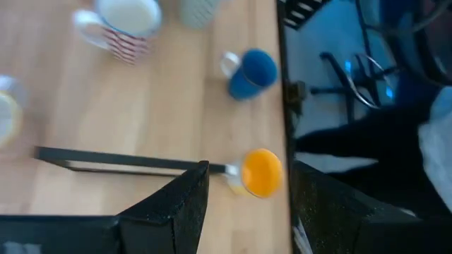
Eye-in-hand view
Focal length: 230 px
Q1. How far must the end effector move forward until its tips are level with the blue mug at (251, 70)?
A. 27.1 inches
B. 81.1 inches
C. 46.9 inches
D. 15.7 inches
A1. D. 15.7 inches

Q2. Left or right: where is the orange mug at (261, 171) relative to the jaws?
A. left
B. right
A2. B. right

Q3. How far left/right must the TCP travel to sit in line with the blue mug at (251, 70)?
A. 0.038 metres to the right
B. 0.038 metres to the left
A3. A. 0.038 metres to the right

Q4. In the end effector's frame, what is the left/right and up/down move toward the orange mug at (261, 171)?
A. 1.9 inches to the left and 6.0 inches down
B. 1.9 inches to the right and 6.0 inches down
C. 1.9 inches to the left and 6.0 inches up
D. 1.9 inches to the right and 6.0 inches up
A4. B. 1.9 inches to the right and 6.0 inches down

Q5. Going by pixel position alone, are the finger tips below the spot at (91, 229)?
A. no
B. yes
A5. A. no

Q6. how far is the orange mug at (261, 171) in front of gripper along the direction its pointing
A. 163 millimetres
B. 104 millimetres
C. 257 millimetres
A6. C. 257 millimetres

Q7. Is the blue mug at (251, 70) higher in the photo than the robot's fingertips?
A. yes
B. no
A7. A. yes

